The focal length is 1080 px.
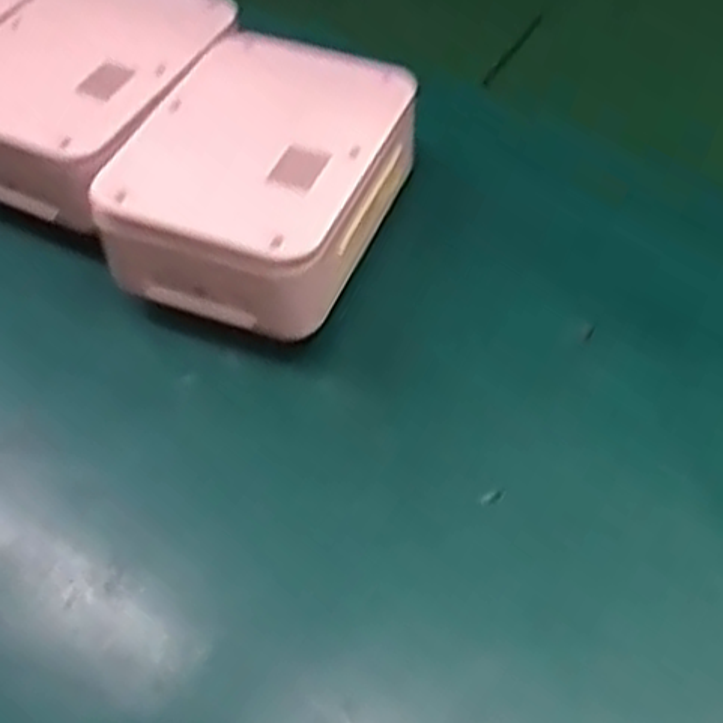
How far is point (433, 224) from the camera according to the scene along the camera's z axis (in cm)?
47.4

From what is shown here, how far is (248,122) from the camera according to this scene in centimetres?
44.0

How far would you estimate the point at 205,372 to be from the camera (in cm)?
44.1

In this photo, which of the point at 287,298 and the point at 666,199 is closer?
the point at 287,298

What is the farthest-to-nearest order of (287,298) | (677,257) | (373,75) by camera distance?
1. (677,257)
2. (373,75)
3. (287,298)

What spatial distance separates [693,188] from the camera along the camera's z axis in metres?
0.550

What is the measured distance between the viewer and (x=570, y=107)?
54.9 centimetres

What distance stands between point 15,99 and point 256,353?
152 mm

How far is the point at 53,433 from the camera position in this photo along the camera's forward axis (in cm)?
42.2

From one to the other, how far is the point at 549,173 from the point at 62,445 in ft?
0.853

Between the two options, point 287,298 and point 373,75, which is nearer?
point 287,298

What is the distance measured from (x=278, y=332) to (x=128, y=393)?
0.065 m

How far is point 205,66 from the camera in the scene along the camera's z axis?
0.465 m

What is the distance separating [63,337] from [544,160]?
24.3 cm

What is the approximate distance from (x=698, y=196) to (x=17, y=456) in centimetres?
35.3

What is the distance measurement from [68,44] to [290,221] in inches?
6.28

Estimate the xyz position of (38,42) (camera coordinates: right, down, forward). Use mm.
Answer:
(-148, -146, 484)

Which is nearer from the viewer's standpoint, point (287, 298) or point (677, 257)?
point (287, 298)

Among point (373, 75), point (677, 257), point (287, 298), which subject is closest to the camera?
point (287, 298)

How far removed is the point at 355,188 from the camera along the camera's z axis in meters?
0.421

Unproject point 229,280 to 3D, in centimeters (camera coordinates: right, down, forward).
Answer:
(-5.1, -3.2, 41.5)

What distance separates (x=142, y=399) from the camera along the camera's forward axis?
1.410 ft

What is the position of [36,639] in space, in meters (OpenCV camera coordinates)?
(-0.120, 0.102, 0.400)
